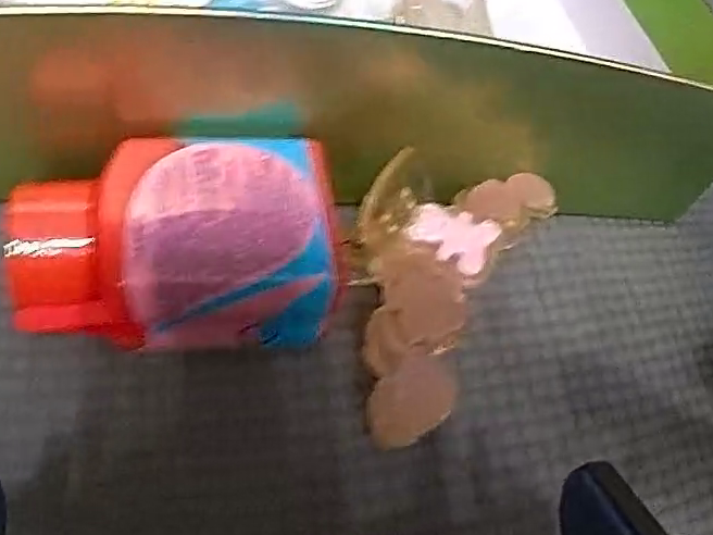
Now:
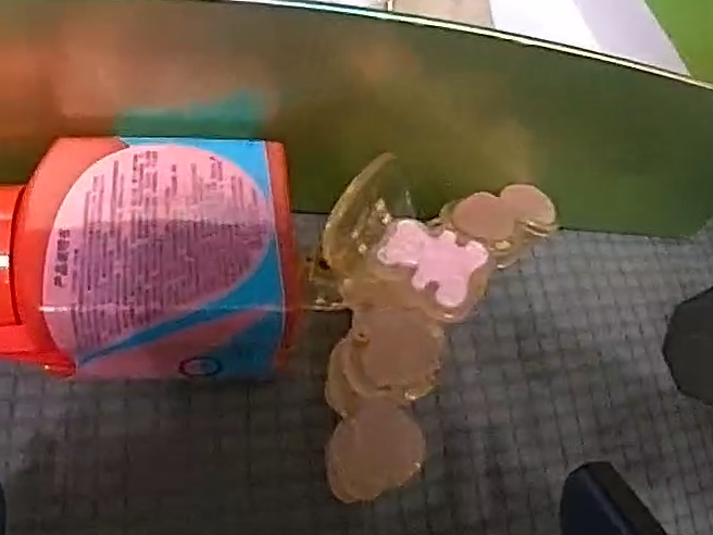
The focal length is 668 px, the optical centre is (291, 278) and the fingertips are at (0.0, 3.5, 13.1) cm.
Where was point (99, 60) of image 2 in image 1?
[156, 71]
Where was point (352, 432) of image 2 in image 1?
[392, 385]
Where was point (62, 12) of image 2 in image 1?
[125, 29]
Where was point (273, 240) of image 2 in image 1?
[320, 221]
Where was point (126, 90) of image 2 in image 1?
[180, 97]
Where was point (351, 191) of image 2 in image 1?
[381, 180]
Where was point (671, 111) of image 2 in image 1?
[653, 104]
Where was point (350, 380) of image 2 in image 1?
[389, 339]
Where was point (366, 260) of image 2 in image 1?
[396, 239]
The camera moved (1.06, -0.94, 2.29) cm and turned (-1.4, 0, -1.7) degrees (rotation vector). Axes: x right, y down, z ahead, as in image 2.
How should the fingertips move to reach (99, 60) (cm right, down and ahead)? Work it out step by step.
Match in image 1: (156, 71)
Lens distortion: too large to triangulate
Depth ≈ 12.7 cm
Right of the camera ≈ -3.9 cm
Down from the camera ≈ -4.4 cm
Offset = (right, down, depth) − fingertips = (-3.9, -4.4, 12.7) − (0.0, 3.5, 13.1) = (-3.9, -7.9, -0.4) cm
Is that point where the fingertips would close? no
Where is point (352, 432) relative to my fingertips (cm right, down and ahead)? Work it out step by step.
Match in image 1: (392, 385)
Lens distortion: small
With the camera's turn undone = (392, 385) rotated by (1.4, 0, 1.7) degrees = (389, 371)
Parallax in y = 371 − 432 = -61 px
Pixels from centre = 371 − 278 = 93 px
Depth = (focal length × move down − pixels from centre × move ahead) ÷ parallax = (668 × (-0.94) − 93 × 2.29) ÷ (-61) = (-627.92 − 212.97) ÷ (-61) = -840.89 ÷ (-61) = 13.8 cm
Right of the camera = (x − centre x) × depth ÷ focal length = (352 − 291) × 13.8 ÷ 668 = 1.3 cm
Down from the camera = (y − centre y) × depth ÷ focal length = (432 − 278) × 13.8 ÷ 668 = 3.2 cm
Offset = (right, down, depth) − fingertips = (1.3, 3.2, 13.8) − (0.0, 3.5, 13.1) = (1.3, -0.3, 0.7) cm
Is that point where the fingertips would close? maybe
